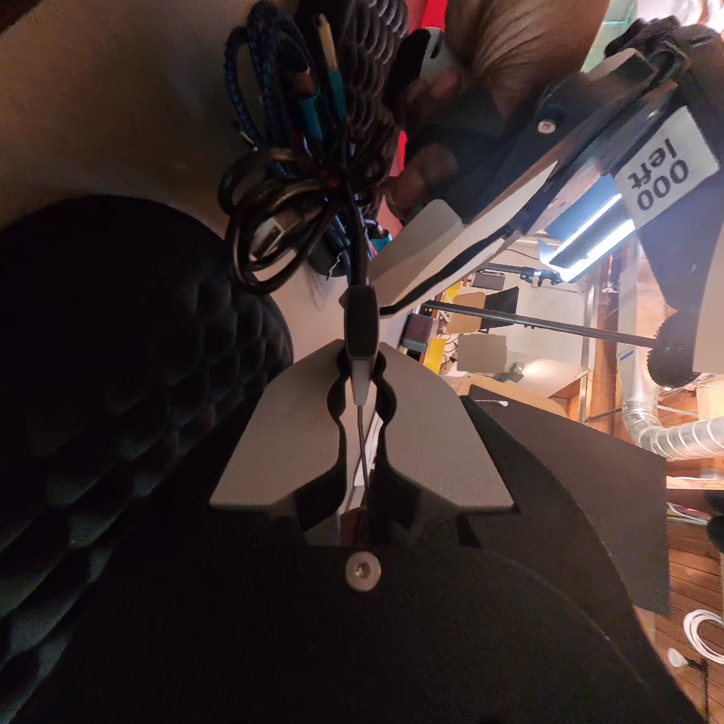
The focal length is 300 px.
[request] How far does the camera sit from the spot at (646, 18)? [metres] No need to be exact.
[reply] 4.1m
[request] I'd like the distance from the camera to the spot at (656, 406). [metres] No need to be exact.
[reply] 2.9m
[request] Say the depth of the spot at (702, 704). [metres] No need to be exact.
[reply] 2.5m
[request] So how far away from us is the spot at (641, 423) in this picture? [metres] No need to be exact.
[reply] 2.8m
[request] For the log: distance between the spot at (656, 406) and the spot at (641, 423)? [metres] No need to be exact.
[reply] 0.3m
[request] the depth at the spot at (714, 444)? [metres] No need to be exact.
[reply] 2.1m
